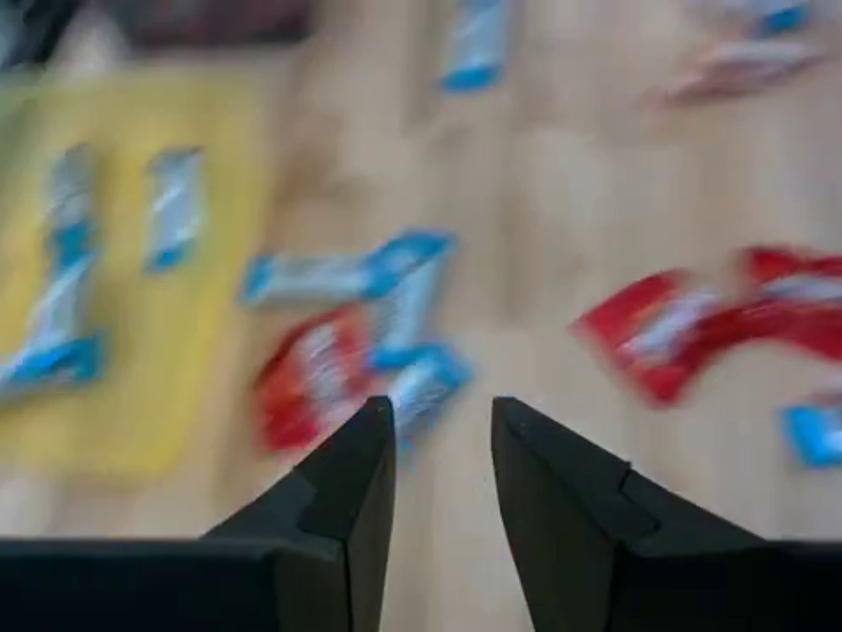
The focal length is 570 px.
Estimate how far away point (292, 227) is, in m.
0.39
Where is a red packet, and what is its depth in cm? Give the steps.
Pixel: (314, 376)
Edge pixels: (255, 390), (366, 366)
Span in the image = √((366 - 255)² + (390 - 366)²) = 114 px
True span ≈ 6.8 cm
Distance = focal length × true span / span in the image = 570 × 6.8 / 114 = 34.0 cm
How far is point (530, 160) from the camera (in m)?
0.40
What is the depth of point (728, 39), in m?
0.42
